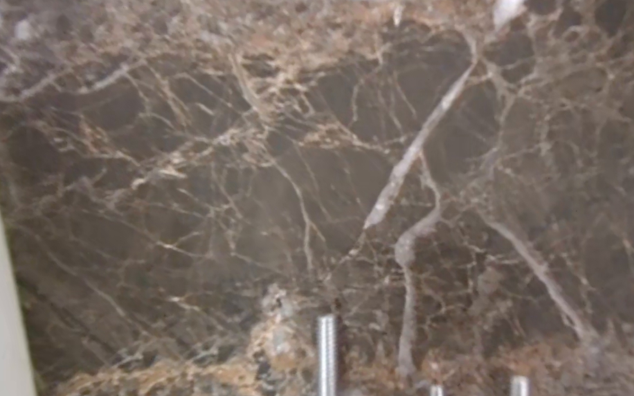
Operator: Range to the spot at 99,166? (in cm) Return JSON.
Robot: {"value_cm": 13.2}
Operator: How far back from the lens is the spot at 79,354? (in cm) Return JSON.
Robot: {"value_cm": 12.9}
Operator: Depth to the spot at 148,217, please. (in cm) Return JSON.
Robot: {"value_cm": 12.8}
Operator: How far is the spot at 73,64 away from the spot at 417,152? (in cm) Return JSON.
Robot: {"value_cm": 9.1}
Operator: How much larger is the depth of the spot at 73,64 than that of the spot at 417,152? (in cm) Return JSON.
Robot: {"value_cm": 2.3}
